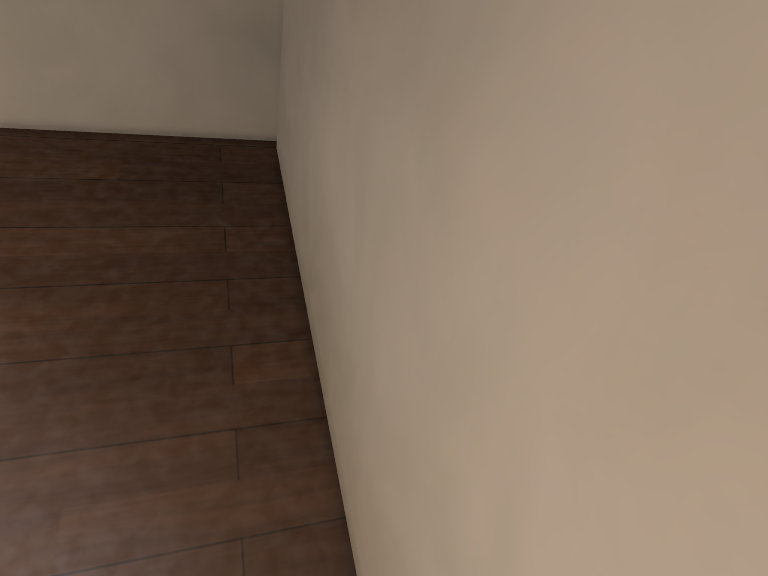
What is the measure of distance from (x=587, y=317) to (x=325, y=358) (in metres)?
0.92

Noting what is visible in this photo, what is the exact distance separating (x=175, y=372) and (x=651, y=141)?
3.857 feet

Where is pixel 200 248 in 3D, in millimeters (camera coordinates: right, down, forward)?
(-568, -122, 1488)

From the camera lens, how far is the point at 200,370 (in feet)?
3.96

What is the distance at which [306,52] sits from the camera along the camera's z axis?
122.6 cm

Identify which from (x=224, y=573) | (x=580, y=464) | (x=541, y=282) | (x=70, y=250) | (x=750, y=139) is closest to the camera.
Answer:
(x=750, y=139)

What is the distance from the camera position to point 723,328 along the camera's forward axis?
0.23m

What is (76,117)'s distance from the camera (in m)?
1.72

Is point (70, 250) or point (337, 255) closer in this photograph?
point (337, 255)

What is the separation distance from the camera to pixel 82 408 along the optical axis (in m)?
1.08

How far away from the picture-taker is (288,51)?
151.7cm

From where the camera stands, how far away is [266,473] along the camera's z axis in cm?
107.1

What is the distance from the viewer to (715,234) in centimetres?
23.3

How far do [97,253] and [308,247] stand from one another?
0.62 metres

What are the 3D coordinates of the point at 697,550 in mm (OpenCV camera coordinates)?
(163, 136, 250)

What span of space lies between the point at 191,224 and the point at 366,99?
3.259ft

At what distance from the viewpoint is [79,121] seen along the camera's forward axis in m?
1.73

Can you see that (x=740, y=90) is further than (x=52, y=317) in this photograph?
No

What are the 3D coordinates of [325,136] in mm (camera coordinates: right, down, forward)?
(-129, -333, 1059)

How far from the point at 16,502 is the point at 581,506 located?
1.08 meters

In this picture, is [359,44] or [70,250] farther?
[70,250]

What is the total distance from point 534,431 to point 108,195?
1612 mm

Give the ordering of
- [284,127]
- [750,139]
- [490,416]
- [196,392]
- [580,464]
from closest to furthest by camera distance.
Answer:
1. [750,139]
2. [580,464]
3. [490,416]
4. [196,392]
5. [284,127]
